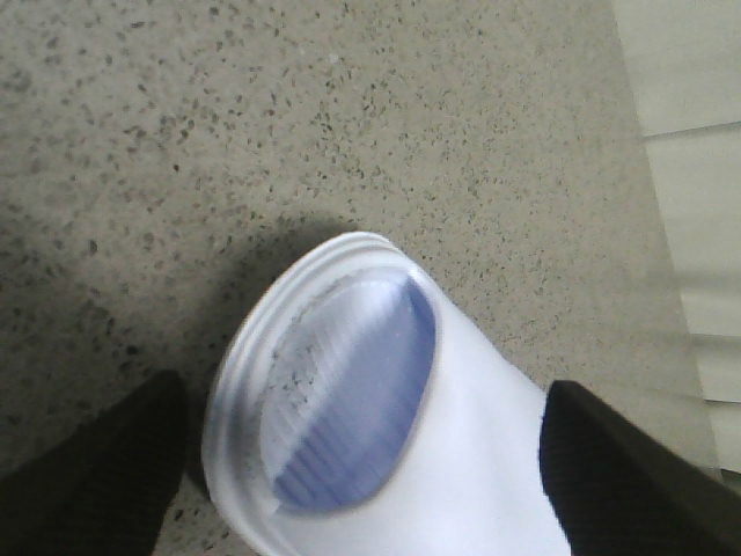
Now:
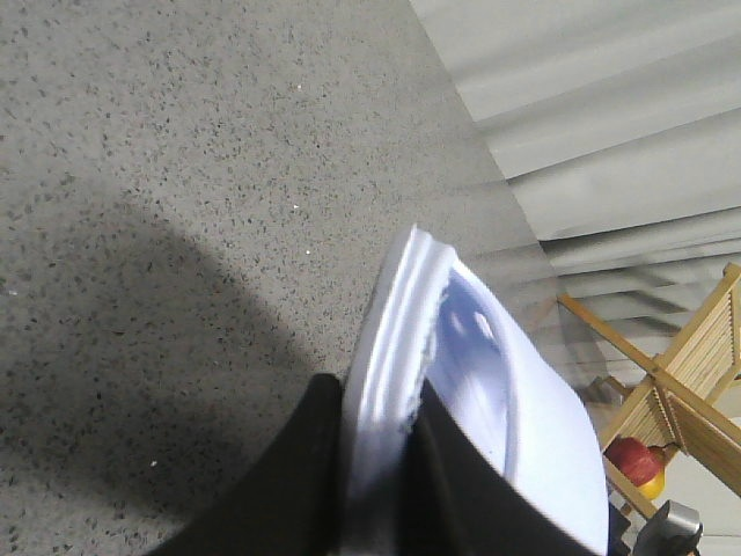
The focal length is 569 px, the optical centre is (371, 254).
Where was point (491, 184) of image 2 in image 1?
[692, 410]
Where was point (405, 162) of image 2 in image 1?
[614, 396]
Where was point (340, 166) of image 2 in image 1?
hidden
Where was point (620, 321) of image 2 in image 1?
out of view
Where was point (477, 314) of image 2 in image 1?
moved
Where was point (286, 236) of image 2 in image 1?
hidden
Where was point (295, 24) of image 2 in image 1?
[546, 250]
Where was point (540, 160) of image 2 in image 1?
out of view
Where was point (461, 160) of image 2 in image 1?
[669, 384]
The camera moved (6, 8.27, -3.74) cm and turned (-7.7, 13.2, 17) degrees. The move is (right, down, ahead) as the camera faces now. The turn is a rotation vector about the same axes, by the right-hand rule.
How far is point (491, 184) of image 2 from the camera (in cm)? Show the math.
Same point in image 1: (692, 410)
Lens distortion: small
Without the rotation = (692, 410) rotated by (7.7, -13.2, -17) degrees = (551, 249)
Parallax in y = 249 - 184 = 65 px
Pixels from centre = 249 - 254 = -5 px
Depth = (focal length * move down - pixels from centre * move ahead) / parallax = (569 * 8.27 - (-5) * (-3.74)) / 65 = (4705.63 - 18.7) / 65 = 4686.93 / 65 = 72.1 cm
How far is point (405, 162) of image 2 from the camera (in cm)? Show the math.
Same point in image 1: (614, 396)
Lens distortion: small
Without the rotation = (614, 396) rotated by (7.7, -13.2, -17) degrees = (486, 259)
Parallax in y = 259 - 162 = 97 px
Pixels from centre = 259 - 254 = 5 px
Depth = (focal length * move down - pixels from centre * move ahead) / parallax = (569 * 8.27 - 5 * (-3.74)) / 97 = (4705.63 - (-18.7)) / 97 = 4724.33 / 97 = 48.7 cm
